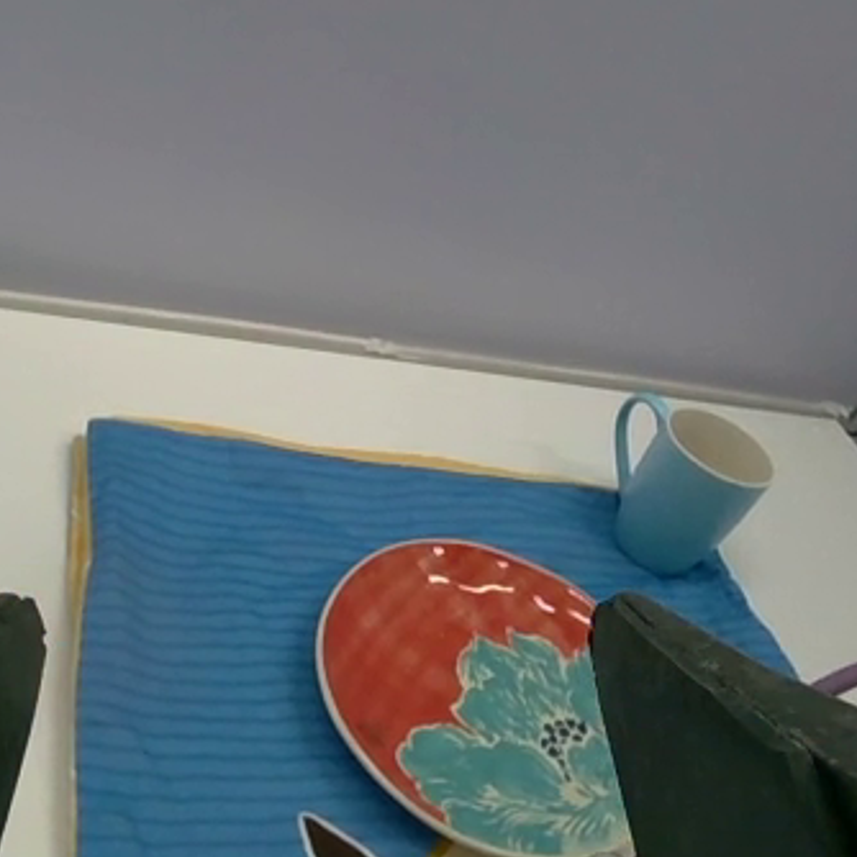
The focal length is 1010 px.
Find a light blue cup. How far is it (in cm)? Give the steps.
Location: (704, 470)
Endpoints: (695, 409), (695, 565)
Span in pixels = 565 - 409 = 156 px
Real span: about 11.0 cm
Distance from the camera = focal length * real span / span in pixels = 1010 * 11.0 / 156 = 71.2 cm
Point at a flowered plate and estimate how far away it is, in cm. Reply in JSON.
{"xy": [447, 642], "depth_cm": 59.2}
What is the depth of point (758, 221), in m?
0.840
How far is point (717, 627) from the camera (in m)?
0.677
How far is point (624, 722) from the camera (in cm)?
13.5
